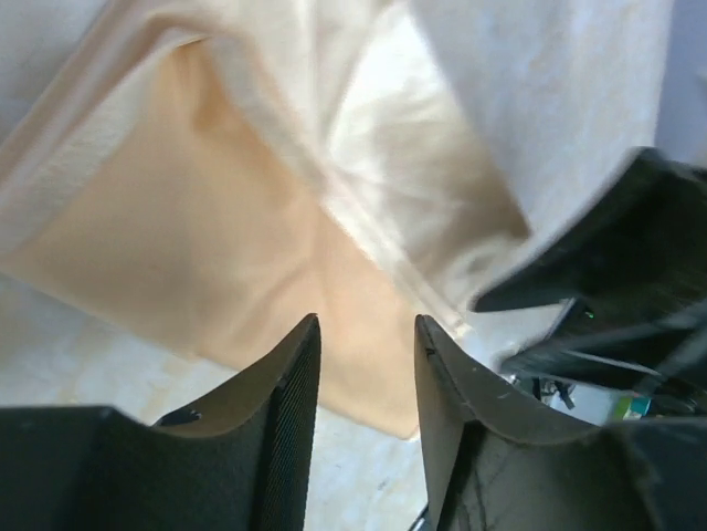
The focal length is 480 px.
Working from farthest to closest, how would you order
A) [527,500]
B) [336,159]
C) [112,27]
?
[336,159] > [112,27] > [527,500]

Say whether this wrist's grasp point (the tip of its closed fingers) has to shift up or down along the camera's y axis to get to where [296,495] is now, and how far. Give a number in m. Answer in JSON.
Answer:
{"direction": "down", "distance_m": 0.030}

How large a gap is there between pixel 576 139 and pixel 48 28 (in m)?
0.38

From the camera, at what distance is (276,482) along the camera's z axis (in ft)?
0.27

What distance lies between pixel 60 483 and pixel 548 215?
1.328ft

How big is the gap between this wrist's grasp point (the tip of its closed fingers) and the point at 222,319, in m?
0.06

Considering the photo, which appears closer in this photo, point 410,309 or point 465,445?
point 465,445

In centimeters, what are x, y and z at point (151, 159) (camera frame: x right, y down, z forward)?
(-6.0, -3.2, 14.4)

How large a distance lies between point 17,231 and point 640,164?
258mm

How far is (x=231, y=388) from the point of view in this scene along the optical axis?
9.0 centimetres

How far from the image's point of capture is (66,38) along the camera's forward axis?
4.76 inches

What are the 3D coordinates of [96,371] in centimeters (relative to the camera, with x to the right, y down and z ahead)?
(-8.0, 3.3, 15.0)

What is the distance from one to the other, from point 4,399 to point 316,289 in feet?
0.38

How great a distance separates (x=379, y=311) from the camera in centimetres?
24.6

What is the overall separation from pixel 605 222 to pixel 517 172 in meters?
0.10

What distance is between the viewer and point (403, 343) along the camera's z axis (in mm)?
257

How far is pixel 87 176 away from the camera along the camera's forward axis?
13.3 centimetres

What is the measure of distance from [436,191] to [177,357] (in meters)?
0.16

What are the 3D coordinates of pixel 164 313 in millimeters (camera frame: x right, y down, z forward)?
(-63, 16, 161)

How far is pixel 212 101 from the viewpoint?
0.503 feet

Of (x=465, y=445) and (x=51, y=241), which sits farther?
(x=51, y=241)

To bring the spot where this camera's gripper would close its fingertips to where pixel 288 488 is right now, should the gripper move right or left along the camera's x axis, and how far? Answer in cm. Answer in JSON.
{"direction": "left", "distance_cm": 1.7}

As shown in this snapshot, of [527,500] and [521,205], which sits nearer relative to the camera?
[527,500]

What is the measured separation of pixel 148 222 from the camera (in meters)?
0.15

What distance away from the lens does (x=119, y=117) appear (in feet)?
0.44

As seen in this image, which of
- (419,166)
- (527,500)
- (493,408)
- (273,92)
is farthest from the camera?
(419,166)

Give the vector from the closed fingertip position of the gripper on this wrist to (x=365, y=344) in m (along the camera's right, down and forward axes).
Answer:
(0.001, 0.021, 0.093)
